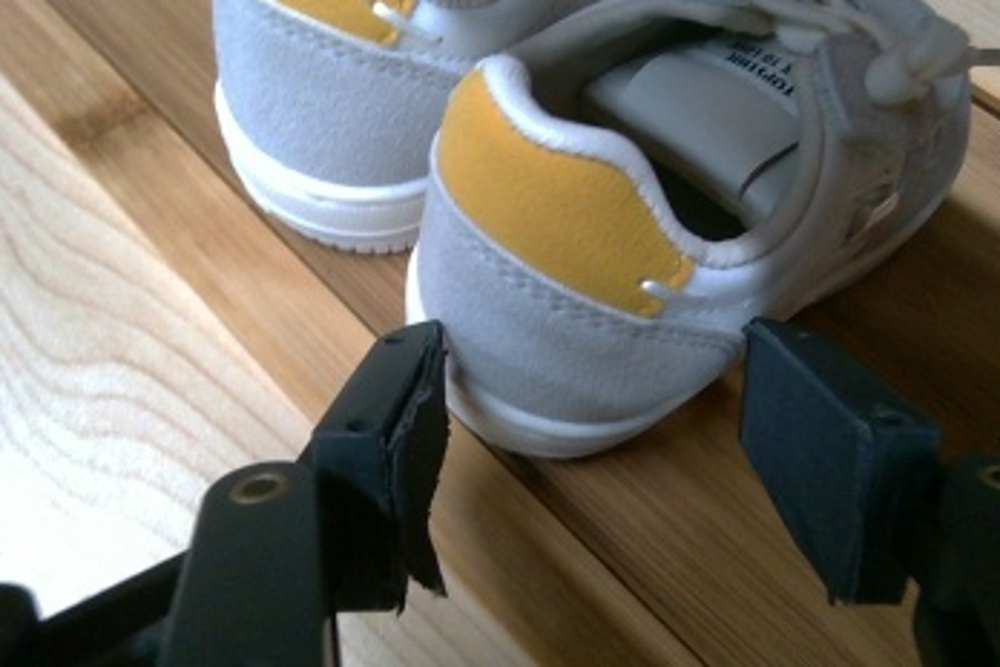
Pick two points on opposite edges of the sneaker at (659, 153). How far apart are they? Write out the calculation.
True size ≈ 5.5 cm
Endpoints: (565, 20), (775, 315)
Apparent size = √((775 − 565)² + (315 − 20)²) = 362 px
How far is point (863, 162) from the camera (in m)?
0.089
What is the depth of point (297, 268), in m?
0.141
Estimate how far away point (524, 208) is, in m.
0.077
